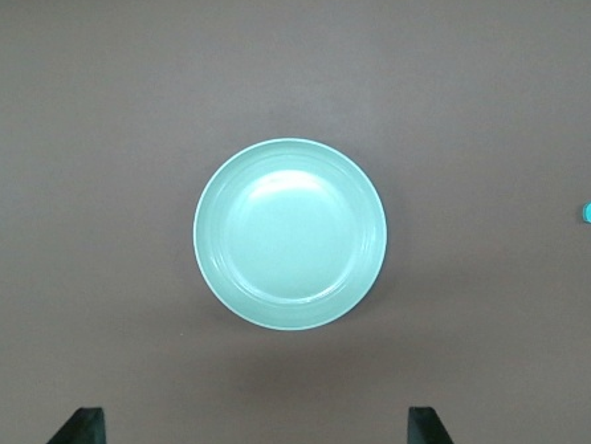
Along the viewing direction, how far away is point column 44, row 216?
558 mm

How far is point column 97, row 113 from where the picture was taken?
550 mm

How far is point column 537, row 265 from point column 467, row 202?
102 mm

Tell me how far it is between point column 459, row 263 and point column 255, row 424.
285 mm

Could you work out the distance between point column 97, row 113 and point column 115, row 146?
41 mm

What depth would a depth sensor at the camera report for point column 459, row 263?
549 mm

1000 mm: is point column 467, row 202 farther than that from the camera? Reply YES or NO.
NO

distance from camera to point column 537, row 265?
547 mm

